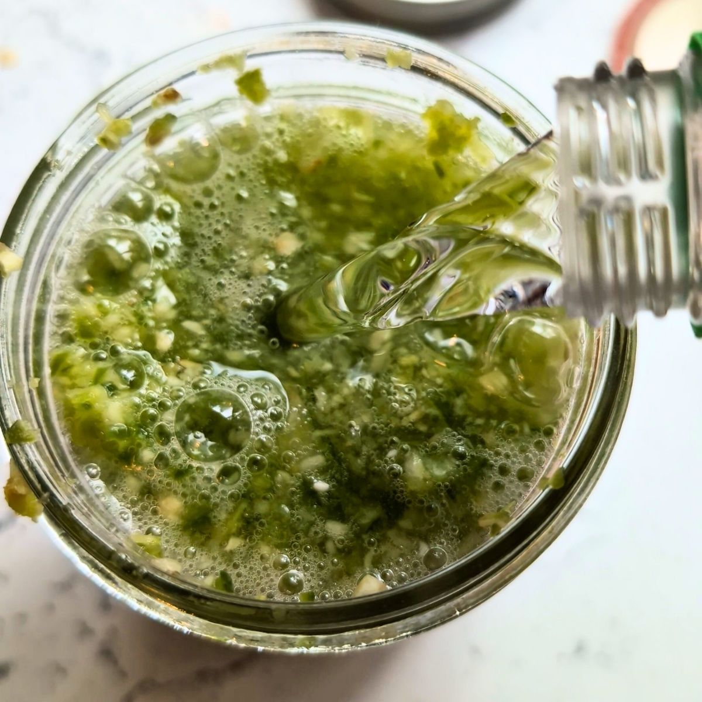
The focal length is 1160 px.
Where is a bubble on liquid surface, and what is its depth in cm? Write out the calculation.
Position in the image: (213, 425)
Endpoints: (175, 435), (250, 415)
Size in pixels = sqrt((250 - 175)^2 + (435 - 415)^2) = 78 px
Real size ≈ 1.0 cm
Distance from the camera = focal length * real size / size in pixels = 1160 * 1.0 / 78 = 14.9 cm
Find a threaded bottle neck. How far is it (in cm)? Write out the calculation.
Position in the image: (623, 193)
Endpoints: (627, 66), (627, 323)
Size in pixels = 323 - 66 = 257 px
Real size ≈ 2.6 cm
Distance from the camera = focal length * real size / size in pixels = 1160 * 2.6 / 257 = 11.7 cm
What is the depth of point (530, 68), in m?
0.192
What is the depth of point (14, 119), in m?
0.184
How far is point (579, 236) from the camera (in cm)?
12.0
